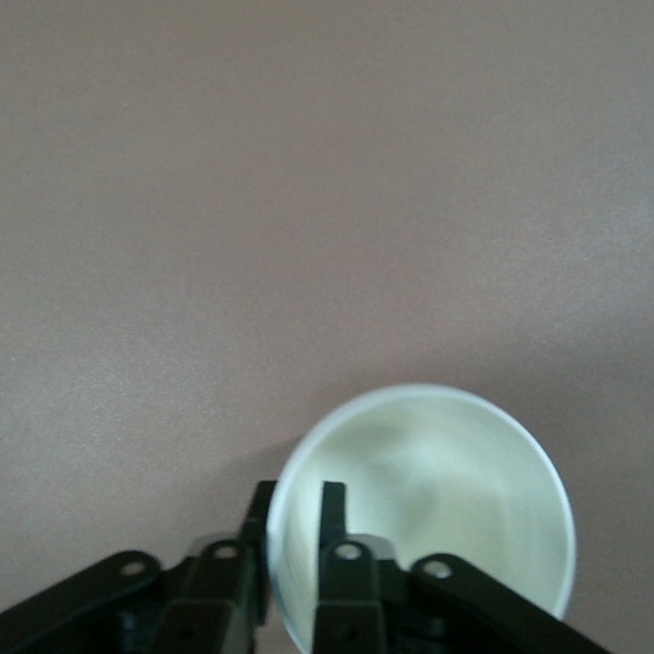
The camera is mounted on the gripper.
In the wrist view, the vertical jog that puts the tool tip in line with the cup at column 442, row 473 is 0.8 centimetres up.
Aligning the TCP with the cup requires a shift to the right.
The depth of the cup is 19.3 centimetres.
